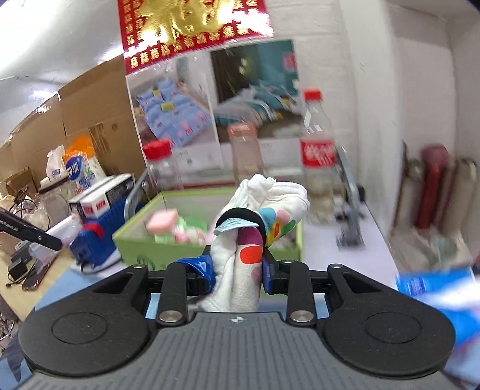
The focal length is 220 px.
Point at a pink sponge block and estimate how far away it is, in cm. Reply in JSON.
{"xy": [162, 221], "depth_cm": 36.9}
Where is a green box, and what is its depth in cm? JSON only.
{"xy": [137, 247], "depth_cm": 29.6}
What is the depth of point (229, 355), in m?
0.042
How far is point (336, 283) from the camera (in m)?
0.074
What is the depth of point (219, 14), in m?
0.369
